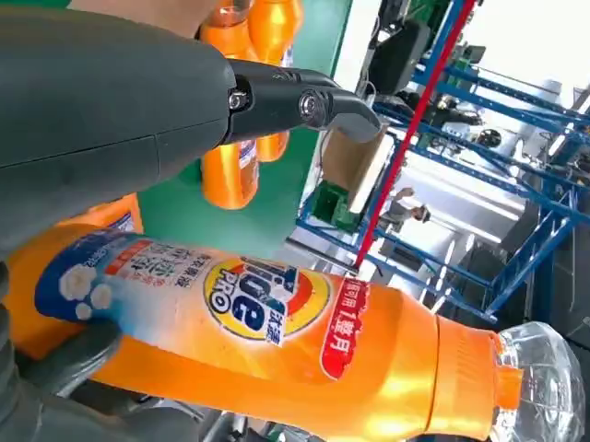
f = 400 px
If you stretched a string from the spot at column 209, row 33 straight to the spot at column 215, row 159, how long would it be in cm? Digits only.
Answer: 15.1
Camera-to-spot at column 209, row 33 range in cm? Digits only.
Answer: 37.9
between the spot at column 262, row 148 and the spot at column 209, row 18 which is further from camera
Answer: spot at column 262, row 148
